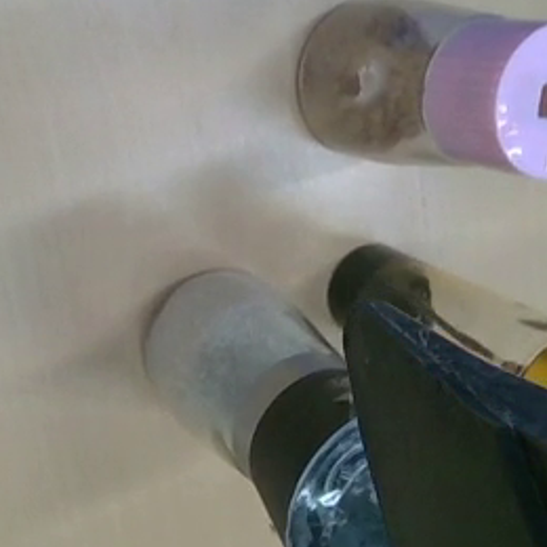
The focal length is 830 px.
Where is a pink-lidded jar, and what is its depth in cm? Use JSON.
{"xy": [407, 80], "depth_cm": 26.6}
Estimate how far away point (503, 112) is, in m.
0.230
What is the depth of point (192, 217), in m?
0.325
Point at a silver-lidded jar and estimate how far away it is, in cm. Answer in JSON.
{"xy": [238, 365], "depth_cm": 26.9}
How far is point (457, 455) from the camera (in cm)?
9.8
